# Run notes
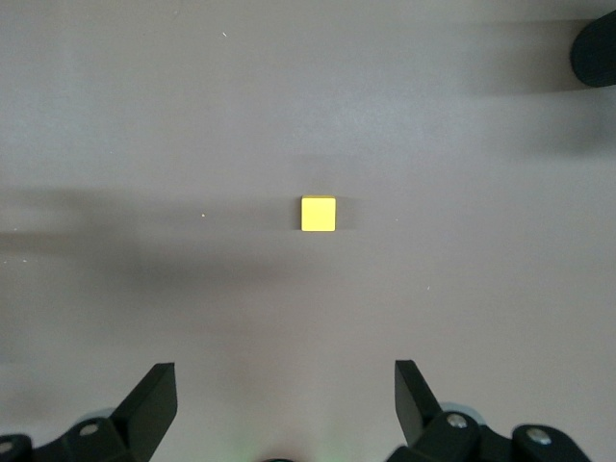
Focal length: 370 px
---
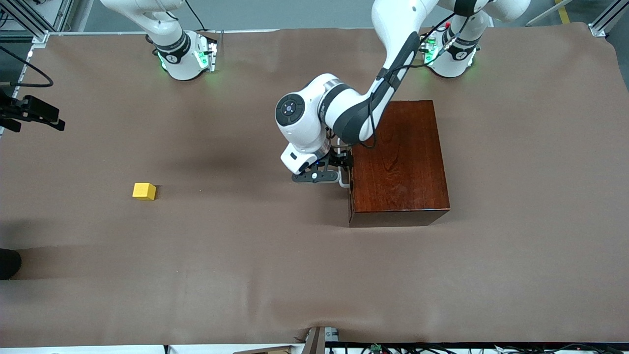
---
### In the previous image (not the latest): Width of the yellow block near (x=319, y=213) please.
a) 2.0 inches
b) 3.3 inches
a

